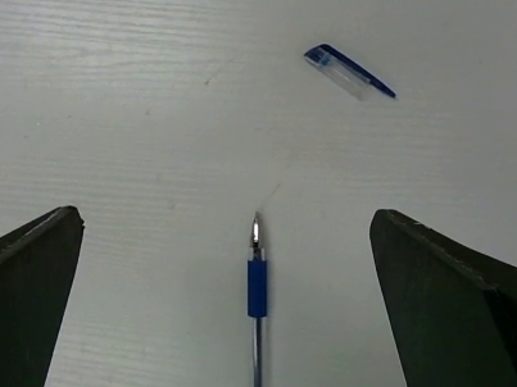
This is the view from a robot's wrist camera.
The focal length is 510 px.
[request] What is the Euclidean distance from the gripper fingertips to the blue pen at (257, 292)? I need it in cm. Use a full sentence.
[reply] Measured from the fingertips, the blue pen at (257, 292) is 12.2 centimetres away.
[request] On which side, left or right, of the fingers is the cap at (349, 72)? Use a full sentence.
[reply] To center on the cap at (349, 72), the arm must translate right.
[request] Is the gripper going to be short of the cap at (349, 72) even after moving 30 centimetres in the direction it points?
[reply] No.
